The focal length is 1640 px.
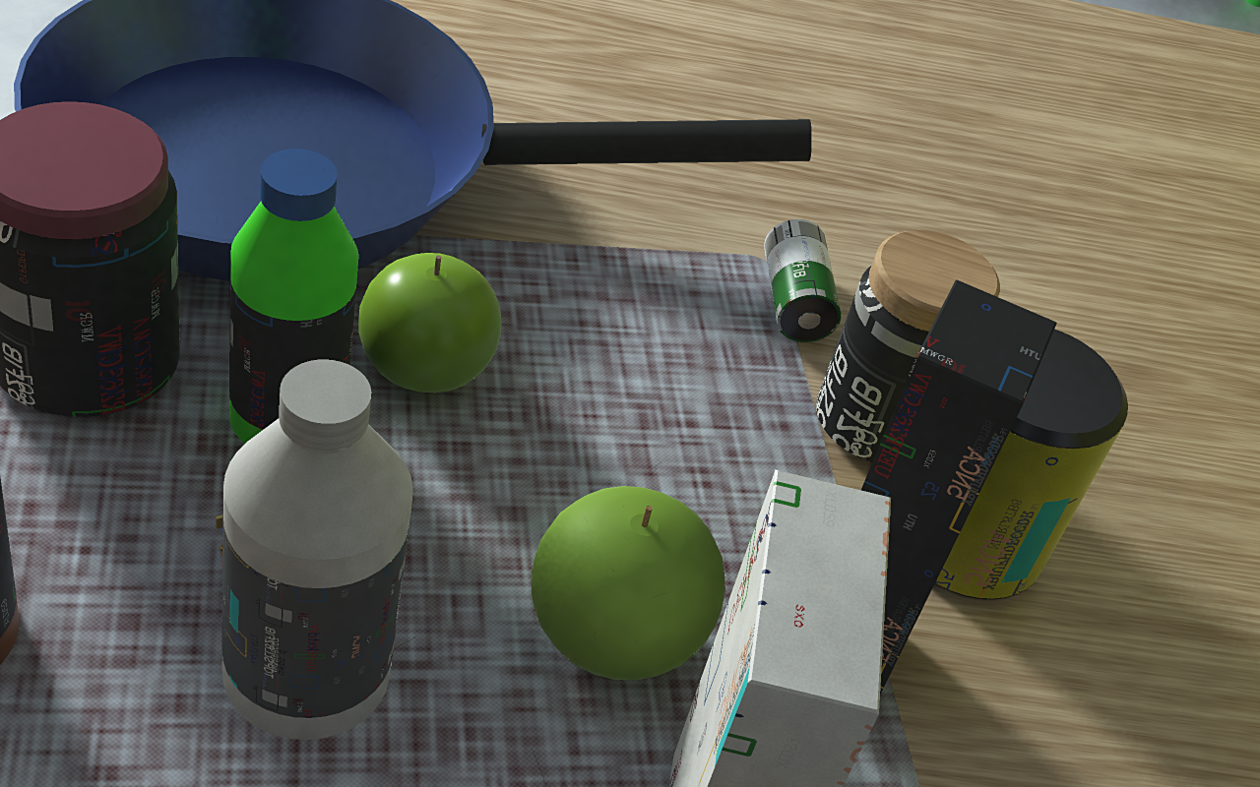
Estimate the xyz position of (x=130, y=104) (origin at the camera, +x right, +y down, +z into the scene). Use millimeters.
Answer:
(-269, -156, 884)

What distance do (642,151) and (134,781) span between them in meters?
0.414

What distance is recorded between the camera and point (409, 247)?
848 mm

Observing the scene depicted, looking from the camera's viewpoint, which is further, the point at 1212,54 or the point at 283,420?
the point at 1212,54

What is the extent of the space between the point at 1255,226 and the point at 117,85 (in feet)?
2.205

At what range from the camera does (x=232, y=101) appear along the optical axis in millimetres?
901

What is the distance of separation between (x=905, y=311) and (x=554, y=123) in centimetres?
23.4

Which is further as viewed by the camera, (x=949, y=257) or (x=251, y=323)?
(x=949, y=257)

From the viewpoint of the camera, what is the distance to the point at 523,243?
86.6 centimetres

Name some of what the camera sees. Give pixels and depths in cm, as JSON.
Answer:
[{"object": "jar", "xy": [86, 260], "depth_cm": 65.9}, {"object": "box", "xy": [948, 441], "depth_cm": 58.1}]

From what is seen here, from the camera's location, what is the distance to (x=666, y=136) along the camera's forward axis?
855 millimetres

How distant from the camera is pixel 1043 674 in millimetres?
722

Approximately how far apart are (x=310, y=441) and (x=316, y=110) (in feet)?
1.350

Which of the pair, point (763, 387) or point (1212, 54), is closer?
point (763, 387)

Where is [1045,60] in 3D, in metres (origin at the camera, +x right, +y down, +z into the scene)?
(0.278, -0.223, 1.097)

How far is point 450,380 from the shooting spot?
0.751 m

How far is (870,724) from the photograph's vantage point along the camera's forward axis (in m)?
0.480

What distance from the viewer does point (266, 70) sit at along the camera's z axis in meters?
0.927
